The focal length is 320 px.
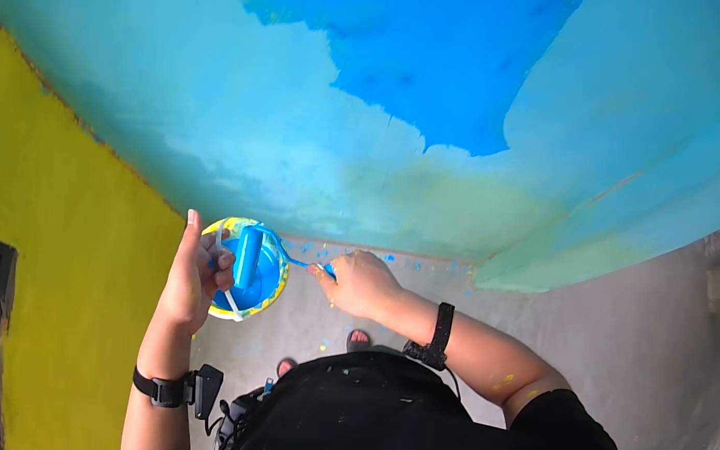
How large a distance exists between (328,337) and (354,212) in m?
0.674

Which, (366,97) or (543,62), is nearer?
(543,62)

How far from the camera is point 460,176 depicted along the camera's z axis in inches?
34.04

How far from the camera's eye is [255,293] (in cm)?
55.4

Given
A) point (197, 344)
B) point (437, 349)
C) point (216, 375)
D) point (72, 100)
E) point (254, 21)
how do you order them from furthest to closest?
point (197, 344), point (72, 100), point (254, 21), point (437, 349), point (216, 375)

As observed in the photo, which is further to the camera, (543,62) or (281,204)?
(281,204)

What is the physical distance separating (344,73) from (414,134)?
0.751 feet

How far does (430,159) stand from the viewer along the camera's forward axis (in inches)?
31.17

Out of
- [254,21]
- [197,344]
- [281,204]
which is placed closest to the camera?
[254,21]

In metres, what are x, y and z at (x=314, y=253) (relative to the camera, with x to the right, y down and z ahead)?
(-0.246, 0.156, 1.709)

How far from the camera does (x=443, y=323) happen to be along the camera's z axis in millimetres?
382

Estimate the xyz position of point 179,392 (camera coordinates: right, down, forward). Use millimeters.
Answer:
(-203, 195, 284)

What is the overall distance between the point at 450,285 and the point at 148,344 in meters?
1.602

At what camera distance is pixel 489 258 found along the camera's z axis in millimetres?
1486

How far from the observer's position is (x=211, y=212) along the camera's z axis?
137.8cm

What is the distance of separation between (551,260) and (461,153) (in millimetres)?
915

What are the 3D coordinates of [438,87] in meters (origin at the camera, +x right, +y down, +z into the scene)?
(0.154, -0.258, 0.550)

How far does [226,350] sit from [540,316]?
177.2 cm

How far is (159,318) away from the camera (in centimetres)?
28.2

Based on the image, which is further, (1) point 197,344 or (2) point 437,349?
(1) point 197,344

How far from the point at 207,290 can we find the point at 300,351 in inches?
48.46

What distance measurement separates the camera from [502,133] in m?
0.642

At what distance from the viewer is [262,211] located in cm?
129.2
